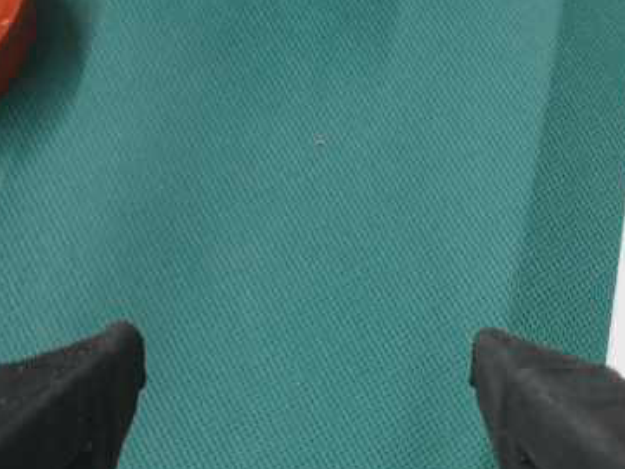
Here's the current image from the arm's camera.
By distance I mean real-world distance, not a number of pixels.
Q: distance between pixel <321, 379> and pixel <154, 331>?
About 38mm apart.
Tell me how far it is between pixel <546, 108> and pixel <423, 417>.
I get 86mm.
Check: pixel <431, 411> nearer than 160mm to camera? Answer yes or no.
No
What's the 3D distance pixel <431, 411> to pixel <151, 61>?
The distance is about 107mm.
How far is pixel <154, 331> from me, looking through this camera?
248mm or so.
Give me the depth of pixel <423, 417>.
It's 247mm away.
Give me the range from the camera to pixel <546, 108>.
Around 281mm.
